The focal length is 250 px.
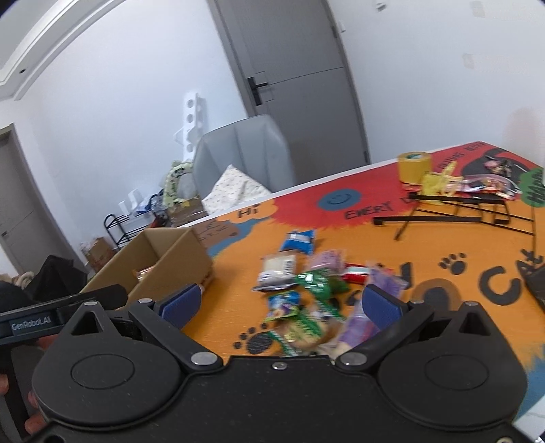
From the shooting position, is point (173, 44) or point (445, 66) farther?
point (173, 44)

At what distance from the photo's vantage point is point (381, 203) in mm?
475

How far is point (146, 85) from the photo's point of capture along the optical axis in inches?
65.71

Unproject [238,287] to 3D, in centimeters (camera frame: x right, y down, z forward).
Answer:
(-6.6, 10.1, 39.9)

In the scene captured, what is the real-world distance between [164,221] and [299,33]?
1973mm

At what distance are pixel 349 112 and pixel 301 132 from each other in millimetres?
440

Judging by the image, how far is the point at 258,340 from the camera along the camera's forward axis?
30.0cm

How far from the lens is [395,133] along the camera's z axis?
139.0 cm

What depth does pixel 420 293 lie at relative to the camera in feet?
0.913

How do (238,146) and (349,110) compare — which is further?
(349,110)

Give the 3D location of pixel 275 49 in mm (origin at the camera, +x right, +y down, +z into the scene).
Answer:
(-33, -1342, 1621)

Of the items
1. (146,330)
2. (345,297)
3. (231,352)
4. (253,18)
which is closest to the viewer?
(146,330)

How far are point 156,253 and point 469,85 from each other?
41.22 inches

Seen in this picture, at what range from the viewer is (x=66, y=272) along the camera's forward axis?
3.987ft

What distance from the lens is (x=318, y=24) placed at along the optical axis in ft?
4.966

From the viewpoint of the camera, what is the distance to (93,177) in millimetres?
2009

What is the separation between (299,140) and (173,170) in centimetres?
102.1

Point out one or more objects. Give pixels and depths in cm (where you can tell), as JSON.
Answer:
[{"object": "yellow tape roll", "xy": [414, 167], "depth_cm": 47.6}, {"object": "black wire rack", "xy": [460, 211]}, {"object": "open cardboard box", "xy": [177, 259], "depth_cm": 35.6}]
